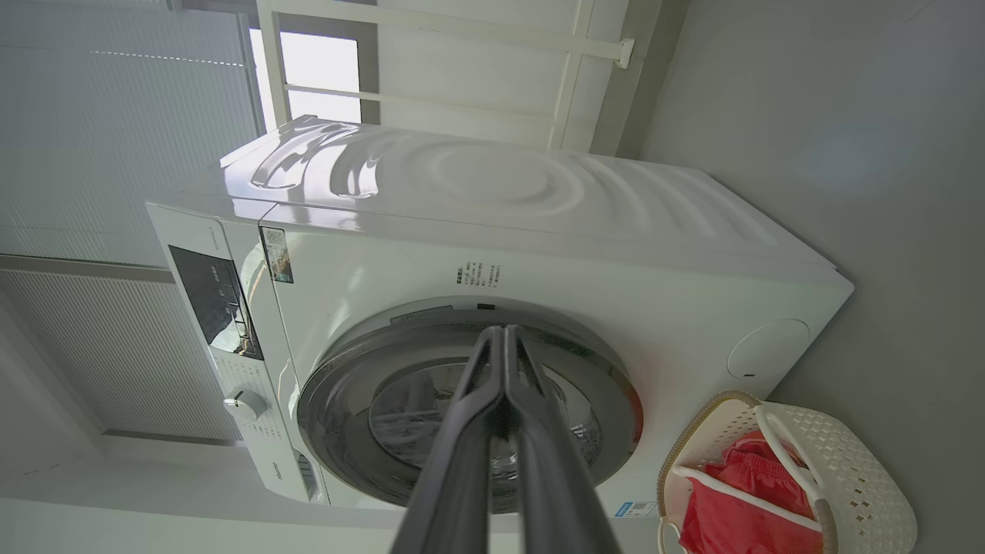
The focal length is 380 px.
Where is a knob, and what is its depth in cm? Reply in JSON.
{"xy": [244, 405], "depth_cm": 54.8}
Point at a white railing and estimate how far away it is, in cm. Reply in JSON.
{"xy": [466, 28], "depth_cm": 106.0}
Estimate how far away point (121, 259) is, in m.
1.570
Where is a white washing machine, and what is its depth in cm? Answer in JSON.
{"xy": [364, 239], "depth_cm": 39.8}
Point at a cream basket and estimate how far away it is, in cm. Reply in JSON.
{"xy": [863, 512], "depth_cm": 32.8}
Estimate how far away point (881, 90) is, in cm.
43.3
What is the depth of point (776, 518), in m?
0.416
